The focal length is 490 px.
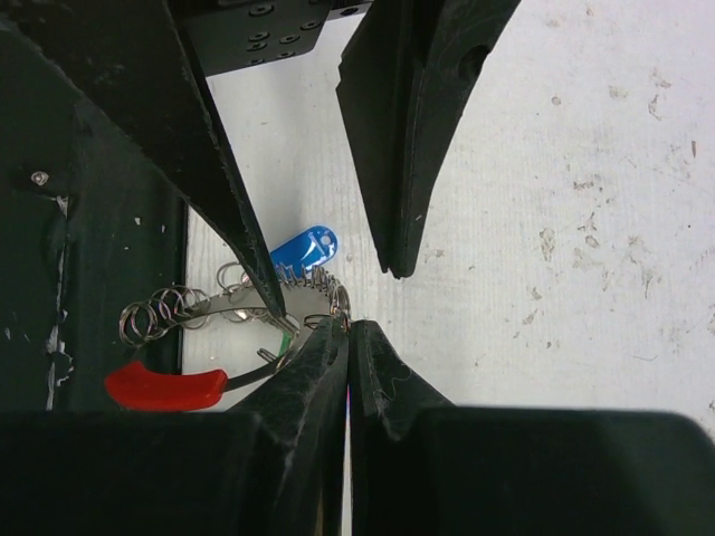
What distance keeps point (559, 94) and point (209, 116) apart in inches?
11.96

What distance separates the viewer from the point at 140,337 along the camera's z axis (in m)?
0.269

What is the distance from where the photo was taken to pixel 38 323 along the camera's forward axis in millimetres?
261

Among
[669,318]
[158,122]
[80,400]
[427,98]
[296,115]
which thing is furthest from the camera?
[669,318]

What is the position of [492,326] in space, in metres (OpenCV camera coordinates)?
(0.084, 0.037, 0.303)

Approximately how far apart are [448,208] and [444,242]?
0.023 m

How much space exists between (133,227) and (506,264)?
227mm

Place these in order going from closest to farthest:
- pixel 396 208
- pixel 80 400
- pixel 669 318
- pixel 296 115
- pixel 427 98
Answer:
1. pixel 427 98
2. pixel 396 208
3. pixel 80 400
4. pixel 296 115
5. pixel 669 318

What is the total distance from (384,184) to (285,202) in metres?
0.158

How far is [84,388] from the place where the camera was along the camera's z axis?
261 millimetres

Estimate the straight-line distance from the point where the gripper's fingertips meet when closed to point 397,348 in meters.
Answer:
0.148

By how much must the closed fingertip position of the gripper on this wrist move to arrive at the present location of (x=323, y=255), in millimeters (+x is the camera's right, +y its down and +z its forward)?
(-17, -26, 140)

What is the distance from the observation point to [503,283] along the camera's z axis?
308mm

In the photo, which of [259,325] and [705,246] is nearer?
[259,325]

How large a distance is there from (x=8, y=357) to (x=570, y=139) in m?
0.366

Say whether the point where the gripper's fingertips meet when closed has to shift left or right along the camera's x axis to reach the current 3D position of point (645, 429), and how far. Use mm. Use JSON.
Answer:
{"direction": "right", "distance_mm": 23}

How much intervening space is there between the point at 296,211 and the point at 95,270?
0.387 feet

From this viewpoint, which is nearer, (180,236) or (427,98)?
(427,98)

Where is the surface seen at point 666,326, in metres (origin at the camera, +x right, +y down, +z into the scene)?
(0.207, 0.039, 0.322)

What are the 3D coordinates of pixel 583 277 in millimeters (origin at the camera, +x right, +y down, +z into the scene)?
(149, 6, 317)

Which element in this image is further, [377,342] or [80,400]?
[80,400]

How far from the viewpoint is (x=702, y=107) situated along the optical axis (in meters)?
0.350

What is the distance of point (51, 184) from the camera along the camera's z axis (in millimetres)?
272

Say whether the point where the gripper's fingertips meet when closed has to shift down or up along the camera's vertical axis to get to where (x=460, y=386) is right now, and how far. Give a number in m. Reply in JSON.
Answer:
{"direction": "down", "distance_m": 0.054}

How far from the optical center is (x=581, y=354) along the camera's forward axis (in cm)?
31.0

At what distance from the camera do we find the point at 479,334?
0.301m

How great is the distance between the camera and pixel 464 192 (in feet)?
1.024
